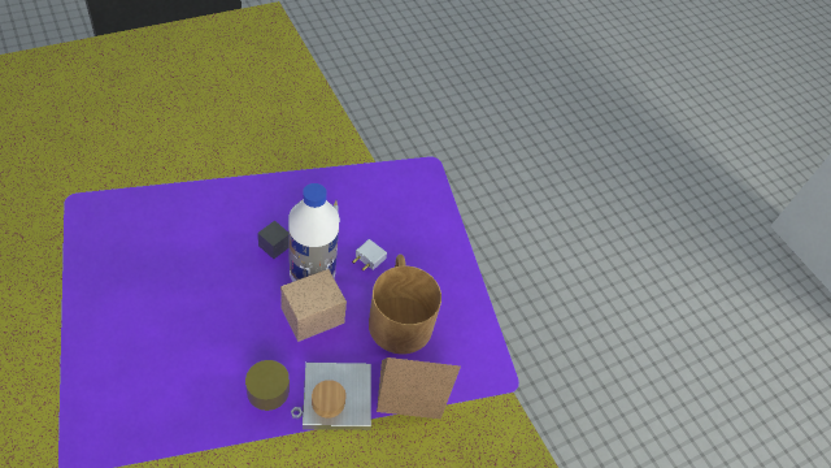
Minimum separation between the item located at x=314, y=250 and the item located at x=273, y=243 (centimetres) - 2.1 centimetres
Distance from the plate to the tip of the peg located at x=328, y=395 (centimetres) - 2.0 centimetres
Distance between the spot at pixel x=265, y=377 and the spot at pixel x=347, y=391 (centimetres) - 10.7 centimetres
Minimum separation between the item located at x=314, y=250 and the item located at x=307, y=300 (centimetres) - 0.7 centimetres
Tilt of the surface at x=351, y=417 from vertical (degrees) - 89 deg
